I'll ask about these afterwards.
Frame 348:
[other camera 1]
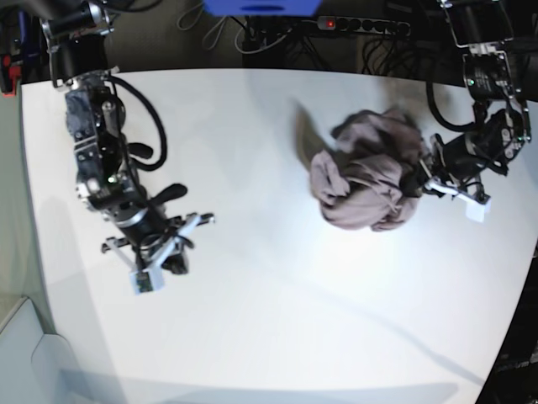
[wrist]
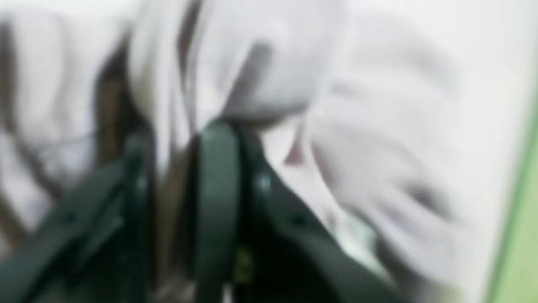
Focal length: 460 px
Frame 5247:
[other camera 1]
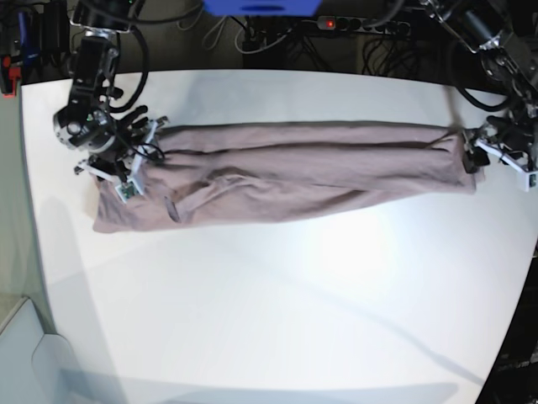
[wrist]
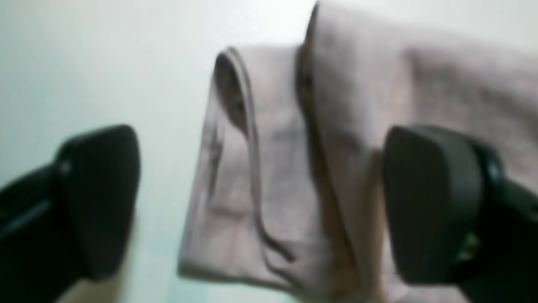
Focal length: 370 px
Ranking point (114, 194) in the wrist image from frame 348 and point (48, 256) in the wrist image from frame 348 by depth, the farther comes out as point (114, 194) in the wrist image from frame 348.
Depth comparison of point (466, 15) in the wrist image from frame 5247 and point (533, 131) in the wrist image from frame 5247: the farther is point (466, 15) in the wrist image from frame 5247.
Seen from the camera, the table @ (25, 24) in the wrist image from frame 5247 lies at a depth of 0.151 m.
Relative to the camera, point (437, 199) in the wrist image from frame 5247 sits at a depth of 0.072 m.
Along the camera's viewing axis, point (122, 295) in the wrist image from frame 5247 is 0.142 m out.
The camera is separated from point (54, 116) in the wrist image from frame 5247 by 0.148 m.
